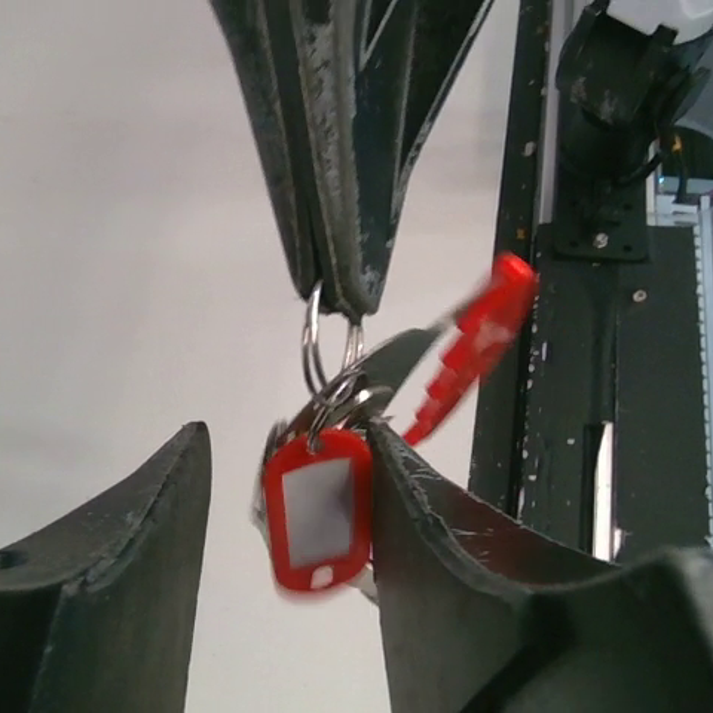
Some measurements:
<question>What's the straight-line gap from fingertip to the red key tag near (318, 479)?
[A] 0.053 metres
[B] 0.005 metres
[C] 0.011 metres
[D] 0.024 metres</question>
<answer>D</answer>
